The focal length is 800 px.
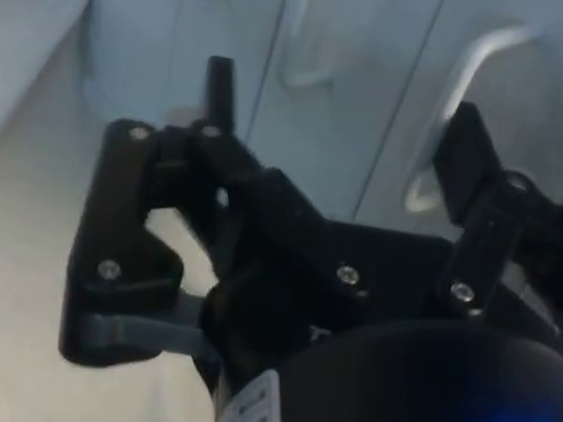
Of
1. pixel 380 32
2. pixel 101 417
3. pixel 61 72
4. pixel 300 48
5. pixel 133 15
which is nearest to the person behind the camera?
pixel 380 32

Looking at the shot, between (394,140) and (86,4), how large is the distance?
0.844 ft

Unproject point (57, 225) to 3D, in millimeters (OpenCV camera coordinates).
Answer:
(-167, 11, 592)

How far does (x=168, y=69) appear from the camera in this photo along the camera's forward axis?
1.402ft

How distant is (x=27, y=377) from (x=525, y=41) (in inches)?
22.43

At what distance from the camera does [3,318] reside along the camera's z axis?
0.62 m

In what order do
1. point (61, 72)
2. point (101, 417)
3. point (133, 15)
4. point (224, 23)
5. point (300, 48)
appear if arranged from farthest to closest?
point (101, 417), point (61, 72), point (133, 15), point (224, 23), point (300, 48)

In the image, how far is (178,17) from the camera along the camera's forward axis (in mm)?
408

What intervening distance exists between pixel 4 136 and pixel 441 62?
331mm

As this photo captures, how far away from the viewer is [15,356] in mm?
662

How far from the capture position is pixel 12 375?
0.68 metres

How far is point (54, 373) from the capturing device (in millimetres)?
713

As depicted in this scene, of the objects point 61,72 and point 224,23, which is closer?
point 224,23

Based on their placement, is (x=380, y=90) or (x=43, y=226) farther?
(x=43, y=226)

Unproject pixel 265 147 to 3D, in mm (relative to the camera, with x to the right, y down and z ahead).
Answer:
(-7, -29, 370)

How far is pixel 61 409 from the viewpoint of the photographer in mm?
755

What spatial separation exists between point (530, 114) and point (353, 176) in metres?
0.09

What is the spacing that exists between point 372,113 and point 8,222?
34.6 centimetres

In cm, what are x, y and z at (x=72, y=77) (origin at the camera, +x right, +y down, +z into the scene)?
(-13.4, -8.6, 51.1)

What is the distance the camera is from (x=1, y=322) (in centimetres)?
62.6

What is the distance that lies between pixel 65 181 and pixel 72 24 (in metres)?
0.13

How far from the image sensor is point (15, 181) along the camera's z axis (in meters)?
0.54

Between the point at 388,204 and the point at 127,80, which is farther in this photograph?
the point at 127,80
